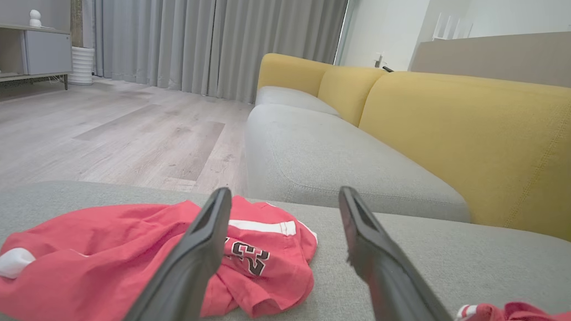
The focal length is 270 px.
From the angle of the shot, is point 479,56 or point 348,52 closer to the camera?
point 479,56

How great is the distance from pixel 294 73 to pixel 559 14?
2003 mm

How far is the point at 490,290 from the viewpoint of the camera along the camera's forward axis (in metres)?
0.295

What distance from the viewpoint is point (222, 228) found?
0.086 meters

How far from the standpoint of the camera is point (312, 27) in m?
3.488

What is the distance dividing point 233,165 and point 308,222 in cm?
118.5

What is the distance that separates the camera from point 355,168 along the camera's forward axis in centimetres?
71.3

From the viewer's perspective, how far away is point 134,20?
10.562ft

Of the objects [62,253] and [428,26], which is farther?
[428,26]

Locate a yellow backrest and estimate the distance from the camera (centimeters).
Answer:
[482,139], 78.8 centimeters

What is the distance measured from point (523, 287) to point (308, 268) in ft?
0.954

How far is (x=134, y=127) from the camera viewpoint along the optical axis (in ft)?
5.921

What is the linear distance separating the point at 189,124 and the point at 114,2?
222.3 centimetres

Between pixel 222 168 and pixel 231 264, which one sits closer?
pixel 231 264

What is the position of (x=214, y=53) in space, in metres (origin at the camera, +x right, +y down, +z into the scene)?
(-0.893, -1.349, 3.452)

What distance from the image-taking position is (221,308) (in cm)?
20.0

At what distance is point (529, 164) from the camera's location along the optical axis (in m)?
0.650

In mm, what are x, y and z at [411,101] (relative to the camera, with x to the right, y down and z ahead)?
(552, -260, 1196)
